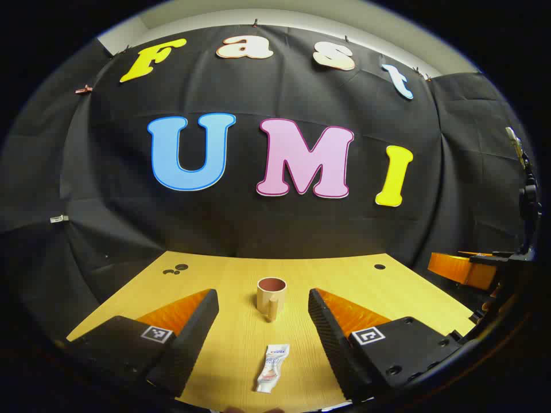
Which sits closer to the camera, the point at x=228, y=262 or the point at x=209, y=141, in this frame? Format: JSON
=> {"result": "point at x=209, y=141"}
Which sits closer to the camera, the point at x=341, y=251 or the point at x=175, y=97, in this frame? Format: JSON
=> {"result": "point at x=175, y=97"}
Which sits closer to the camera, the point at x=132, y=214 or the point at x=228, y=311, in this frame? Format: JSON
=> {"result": "point at x=228, y=311"}
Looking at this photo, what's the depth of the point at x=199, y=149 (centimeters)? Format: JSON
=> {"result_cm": 57.3}
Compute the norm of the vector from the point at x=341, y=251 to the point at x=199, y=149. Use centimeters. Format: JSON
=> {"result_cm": 72.7}
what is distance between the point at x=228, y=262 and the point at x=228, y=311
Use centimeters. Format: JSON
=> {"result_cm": 29.9}
